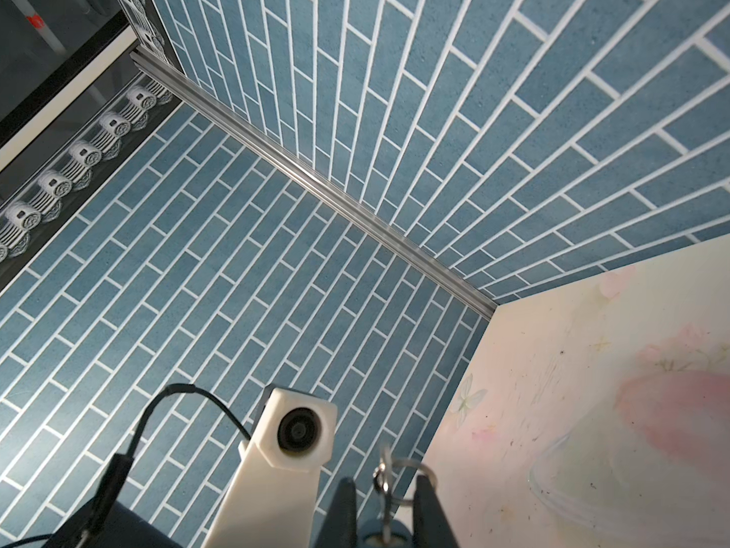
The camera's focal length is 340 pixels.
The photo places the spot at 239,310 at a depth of 71.2 cm.
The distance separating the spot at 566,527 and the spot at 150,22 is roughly 96.8 cm.
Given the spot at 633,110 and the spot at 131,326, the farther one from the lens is the spot at 131,326.
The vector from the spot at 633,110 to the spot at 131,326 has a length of 81.9 cm.
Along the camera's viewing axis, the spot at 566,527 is 29.9 cm out.
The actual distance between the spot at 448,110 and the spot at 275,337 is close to 51.0 cm.
